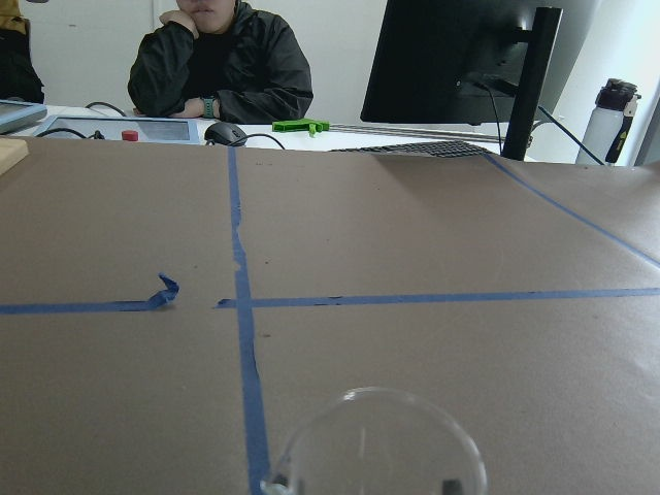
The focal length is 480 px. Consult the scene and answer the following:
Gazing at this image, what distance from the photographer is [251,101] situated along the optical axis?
1252mm

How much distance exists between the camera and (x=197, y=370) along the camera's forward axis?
265 millimetres

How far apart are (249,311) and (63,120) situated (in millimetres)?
882

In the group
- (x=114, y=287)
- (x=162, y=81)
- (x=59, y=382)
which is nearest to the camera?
(x=59, y=382)

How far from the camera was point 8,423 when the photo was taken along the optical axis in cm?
22.0

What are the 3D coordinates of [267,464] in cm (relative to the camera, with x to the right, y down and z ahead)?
(-2.9, 9.9, 21.6)

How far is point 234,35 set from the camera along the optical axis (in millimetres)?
1298

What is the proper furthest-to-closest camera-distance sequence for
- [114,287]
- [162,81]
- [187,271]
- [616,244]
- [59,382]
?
[162,81] > [616,244] > [187,271] > [114,287] > [59,382]

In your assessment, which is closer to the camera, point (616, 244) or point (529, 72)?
point (616, 244)

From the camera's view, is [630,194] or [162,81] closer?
[630,194]

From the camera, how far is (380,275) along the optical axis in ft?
1.269

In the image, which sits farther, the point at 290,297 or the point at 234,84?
the point at 234,84

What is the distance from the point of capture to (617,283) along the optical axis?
1.387 feet

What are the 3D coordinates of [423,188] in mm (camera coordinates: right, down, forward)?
(117, -73, 605)

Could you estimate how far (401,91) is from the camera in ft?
2.492

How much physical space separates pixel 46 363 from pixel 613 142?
3.123 ft

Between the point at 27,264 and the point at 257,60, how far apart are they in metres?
1.108

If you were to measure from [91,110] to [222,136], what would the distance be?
0.401 meters

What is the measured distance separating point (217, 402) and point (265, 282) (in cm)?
12.5

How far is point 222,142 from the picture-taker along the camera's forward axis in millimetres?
1051

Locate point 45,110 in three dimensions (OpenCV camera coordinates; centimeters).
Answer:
(-62.8, -29.7, 104.7)

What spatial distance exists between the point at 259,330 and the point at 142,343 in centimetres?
6.9

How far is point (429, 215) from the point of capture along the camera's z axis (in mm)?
521
